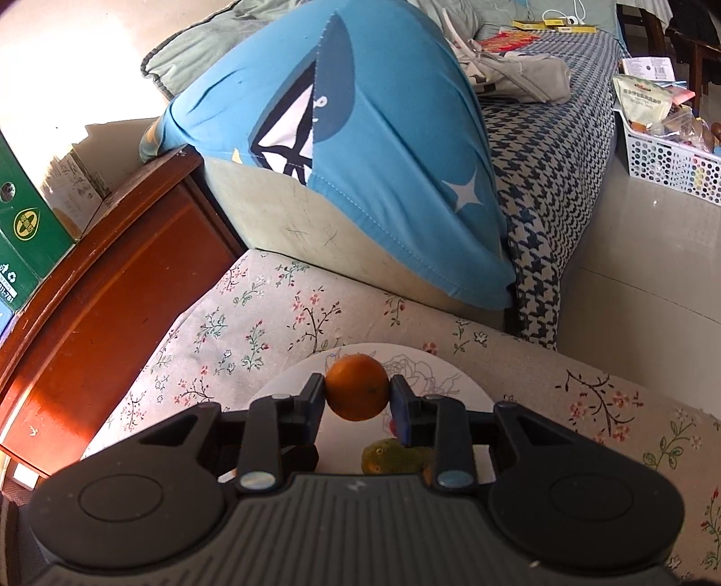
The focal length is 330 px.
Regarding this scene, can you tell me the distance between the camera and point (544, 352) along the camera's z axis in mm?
182

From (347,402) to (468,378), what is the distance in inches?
3.58

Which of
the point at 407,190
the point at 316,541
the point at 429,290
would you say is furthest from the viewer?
the point at 429,290

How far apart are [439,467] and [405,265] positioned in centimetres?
15.9

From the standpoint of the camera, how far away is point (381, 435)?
19.3 cm

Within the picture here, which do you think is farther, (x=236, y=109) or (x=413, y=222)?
(x=236, y=109)

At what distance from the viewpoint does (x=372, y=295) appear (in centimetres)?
26.4

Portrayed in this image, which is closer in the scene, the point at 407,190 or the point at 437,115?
the point at 437,115

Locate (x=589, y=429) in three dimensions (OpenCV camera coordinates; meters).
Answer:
(0.129, 0.070, 0.142)

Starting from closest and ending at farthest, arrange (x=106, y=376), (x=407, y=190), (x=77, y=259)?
(x=407, y=190) → (x=77, y=259) → (x=106, y=376)

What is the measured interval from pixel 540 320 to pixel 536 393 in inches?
4.93

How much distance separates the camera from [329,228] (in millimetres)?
255

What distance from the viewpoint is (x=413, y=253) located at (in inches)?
7.83

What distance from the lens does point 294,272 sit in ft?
1.066

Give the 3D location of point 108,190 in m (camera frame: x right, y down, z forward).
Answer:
(-0.506, -0.230, 0.525)

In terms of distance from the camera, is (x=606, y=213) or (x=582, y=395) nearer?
(x=582, y=395)

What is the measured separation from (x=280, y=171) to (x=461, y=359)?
0.586ft

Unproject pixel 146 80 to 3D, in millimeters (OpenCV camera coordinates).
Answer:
(-367, -392, 406)

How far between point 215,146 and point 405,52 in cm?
21.0

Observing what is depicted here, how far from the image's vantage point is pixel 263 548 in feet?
0.128

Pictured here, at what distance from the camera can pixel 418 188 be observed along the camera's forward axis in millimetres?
165

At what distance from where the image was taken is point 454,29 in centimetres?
28.0

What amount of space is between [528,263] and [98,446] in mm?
501
